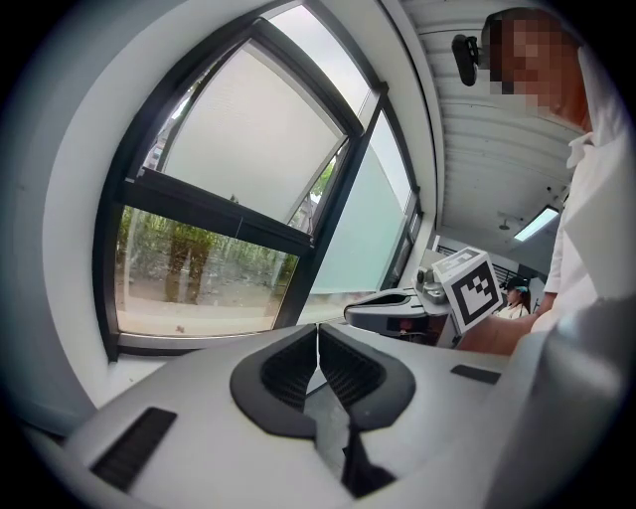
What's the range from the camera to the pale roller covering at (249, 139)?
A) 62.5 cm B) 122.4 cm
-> A) 62.5 cm
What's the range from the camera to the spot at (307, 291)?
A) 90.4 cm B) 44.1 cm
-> A) 90.4 cm
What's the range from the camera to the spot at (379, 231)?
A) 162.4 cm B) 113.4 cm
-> A) 162.4 cm
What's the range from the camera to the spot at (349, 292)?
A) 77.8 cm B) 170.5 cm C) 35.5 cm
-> B) 170.5 cm
